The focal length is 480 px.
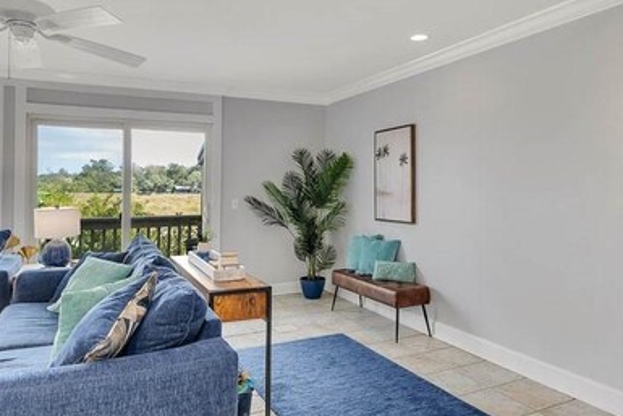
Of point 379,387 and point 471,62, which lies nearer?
point 379,387

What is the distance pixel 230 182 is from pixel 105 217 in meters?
1.42

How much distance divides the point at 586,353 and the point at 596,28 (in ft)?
6.60

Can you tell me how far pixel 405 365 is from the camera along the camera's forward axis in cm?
356

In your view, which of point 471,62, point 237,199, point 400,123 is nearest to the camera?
point 471,62

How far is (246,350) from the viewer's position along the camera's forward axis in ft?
12.7

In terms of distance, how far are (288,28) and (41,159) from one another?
3.08 m

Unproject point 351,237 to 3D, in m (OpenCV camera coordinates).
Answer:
(0.48, 0.35, 5.68)

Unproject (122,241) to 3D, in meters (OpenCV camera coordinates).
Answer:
(-2.09, 0.38, 5.36)

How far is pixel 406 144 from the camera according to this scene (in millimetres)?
4653

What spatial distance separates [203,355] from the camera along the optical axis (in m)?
1.75

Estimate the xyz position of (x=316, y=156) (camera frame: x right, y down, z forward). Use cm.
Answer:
(7, -65, 618)

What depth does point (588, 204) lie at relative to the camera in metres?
2.97

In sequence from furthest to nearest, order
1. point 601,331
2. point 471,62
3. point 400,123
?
point 400,123, point 471,62, point 601,331

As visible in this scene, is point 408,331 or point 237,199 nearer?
point 408,331

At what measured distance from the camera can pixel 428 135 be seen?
14.5ft

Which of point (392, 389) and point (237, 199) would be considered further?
point (237, 199)

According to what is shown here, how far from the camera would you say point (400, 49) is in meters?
4.12

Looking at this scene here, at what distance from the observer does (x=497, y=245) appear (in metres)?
3.65

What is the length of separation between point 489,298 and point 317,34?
2437mm

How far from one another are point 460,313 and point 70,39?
3440 mm

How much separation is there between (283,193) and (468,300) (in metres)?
2.77

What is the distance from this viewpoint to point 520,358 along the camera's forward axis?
3398 mm
